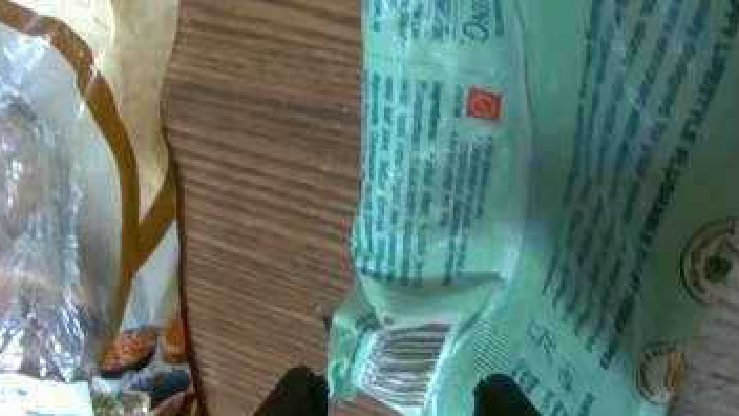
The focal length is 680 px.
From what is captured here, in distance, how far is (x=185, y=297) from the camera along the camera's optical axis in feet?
0.616

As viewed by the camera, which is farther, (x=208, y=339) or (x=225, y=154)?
(x=208, y=339)

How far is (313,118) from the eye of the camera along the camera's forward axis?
14.6 cm

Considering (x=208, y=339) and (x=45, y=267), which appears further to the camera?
(x=208, y=339)

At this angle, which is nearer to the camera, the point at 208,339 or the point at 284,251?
the point at 284,251

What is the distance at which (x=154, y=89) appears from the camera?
0.159m

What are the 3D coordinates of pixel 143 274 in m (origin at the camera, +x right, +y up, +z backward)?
(-0.055, -0.016, -0.174)

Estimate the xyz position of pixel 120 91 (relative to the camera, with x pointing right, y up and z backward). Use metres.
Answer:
(-0.054, 0.026, -0.152)

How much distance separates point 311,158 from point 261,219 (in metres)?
0.023

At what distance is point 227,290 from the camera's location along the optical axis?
18.0cm

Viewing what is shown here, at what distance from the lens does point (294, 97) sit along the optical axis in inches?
5.73

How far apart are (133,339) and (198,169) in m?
0.047

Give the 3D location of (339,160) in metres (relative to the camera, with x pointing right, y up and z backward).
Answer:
(-0.006, 0.010, -0.147)

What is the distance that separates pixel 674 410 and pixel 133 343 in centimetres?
12.8

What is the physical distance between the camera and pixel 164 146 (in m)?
0.166

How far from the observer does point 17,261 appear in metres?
0.171

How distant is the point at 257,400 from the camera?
193 millimetres

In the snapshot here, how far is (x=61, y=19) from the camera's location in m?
0.146

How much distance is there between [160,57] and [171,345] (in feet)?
0.255

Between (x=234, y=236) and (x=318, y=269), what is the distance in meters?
0.024
